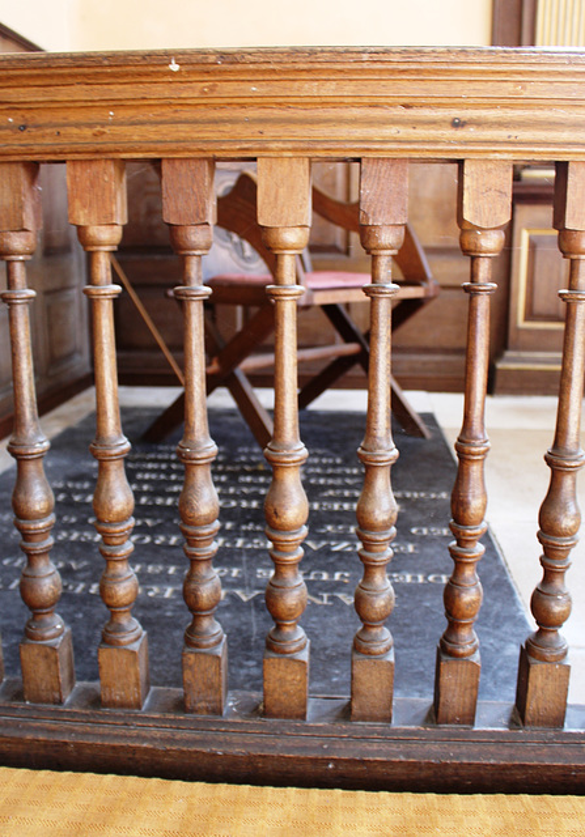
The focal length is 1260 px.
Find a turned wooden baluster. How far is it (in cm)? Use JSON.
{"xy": [470, 442], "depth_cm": 123.4}
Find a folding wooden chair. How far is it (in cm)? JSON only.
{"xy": [316, 294], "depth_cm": 251.8}
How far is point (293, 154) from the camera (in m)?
1.178
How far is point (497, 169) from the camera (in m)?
1.176
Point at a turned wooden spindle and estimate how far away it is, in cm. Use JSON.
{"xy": [285, 441], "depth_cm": 124.4}
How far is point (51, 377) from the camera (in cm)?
339.6
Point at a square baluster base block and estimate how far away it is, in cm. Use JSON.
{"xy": [542, 691], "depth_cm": 127.2}
